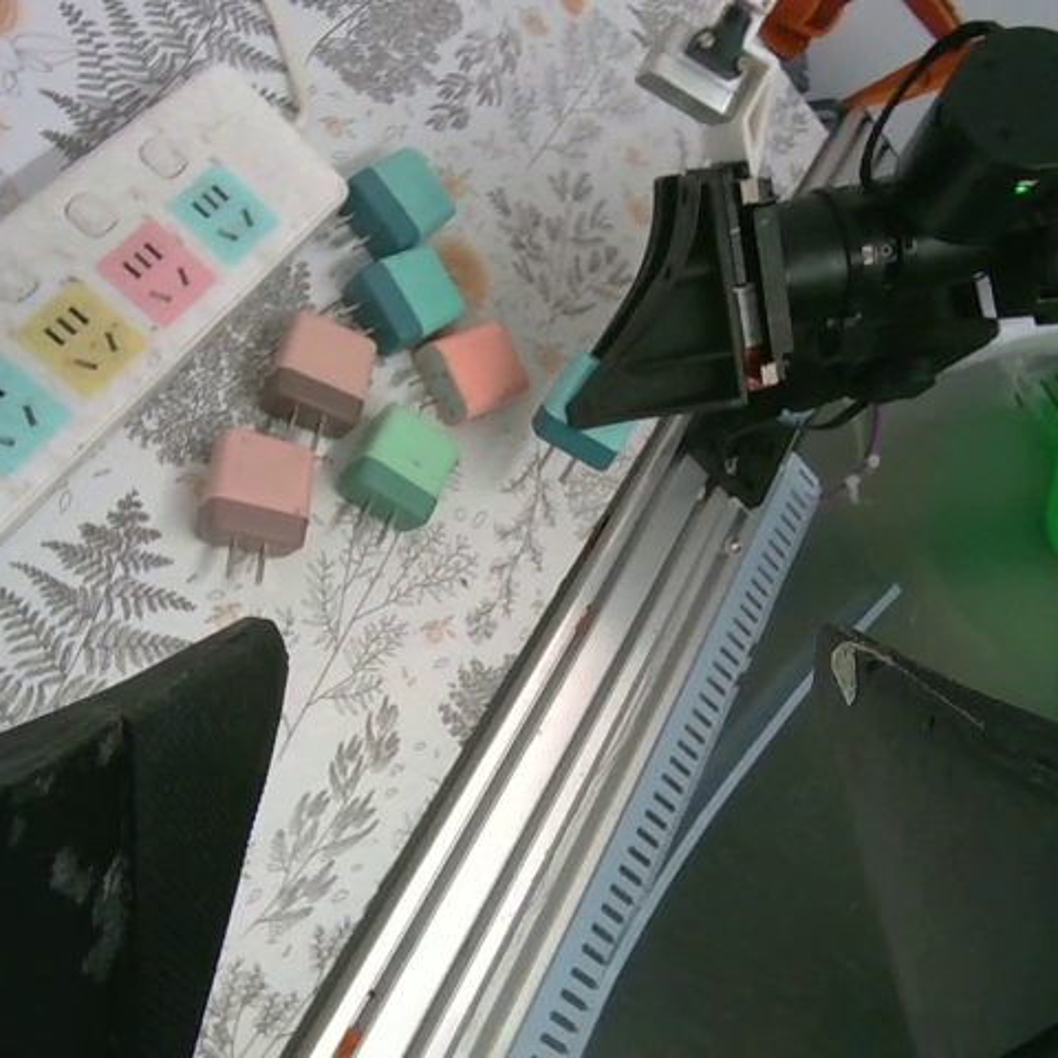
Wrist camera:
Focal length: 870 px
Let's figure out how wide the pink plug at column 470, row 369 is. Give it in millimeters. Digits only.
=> 48
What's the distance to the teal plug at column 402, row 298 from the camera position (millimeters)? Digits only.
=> 411
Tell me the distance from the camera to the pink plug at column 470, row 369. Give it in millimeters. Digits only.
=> 426
